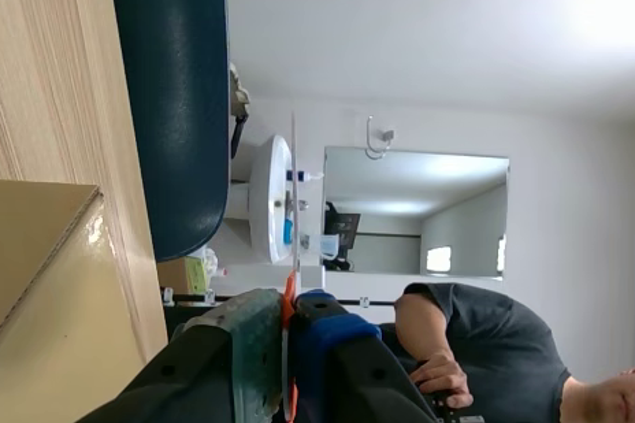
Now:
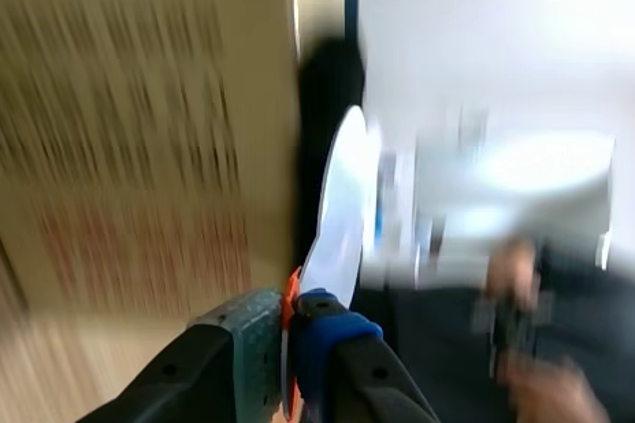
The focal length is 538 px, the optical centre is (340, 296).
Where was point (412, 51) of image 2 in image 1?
[315, 72]
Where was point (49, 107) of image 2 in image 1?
out of view
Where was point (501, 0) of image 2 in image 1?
[397, 34]
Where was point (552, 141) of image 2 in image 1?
[450, 160]
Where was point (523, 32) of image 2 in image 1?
[420, 61]
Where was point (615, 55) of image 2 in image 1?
[504, 85]
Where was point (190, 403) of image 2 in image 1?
on the gripper
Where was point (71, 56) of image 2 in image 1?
out of view
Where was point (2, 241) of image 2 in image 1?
out of view
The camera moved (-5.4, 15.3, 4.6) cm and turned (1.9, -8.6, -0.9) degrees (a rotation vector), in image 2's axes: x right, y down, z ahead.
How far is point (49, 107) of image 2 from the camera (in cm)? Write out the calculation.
Match in image 1: out of view, so can't triangulate
Depth by eye: about 14.3 cm
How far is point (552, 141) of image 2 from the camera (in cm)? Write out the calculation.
Match in image 1: (450, 160)
Lens distortion: small
Without the rotation = (450, 160) rotated by (-1.9, 8.6, 0.9) degrees = (538, 176)
Parallax in y = 176 - 141 = 35 px
Pixels from centre = 176 - 296 = -120 px
Depth = (focal length * move down - pixels from centre * move ahead) / parallax = (538 * 15.3 - (-120) * 4.6) / 35 = (8231.4 - (-552)) / 35 = 8783.4 / 35 = 251.0 cm
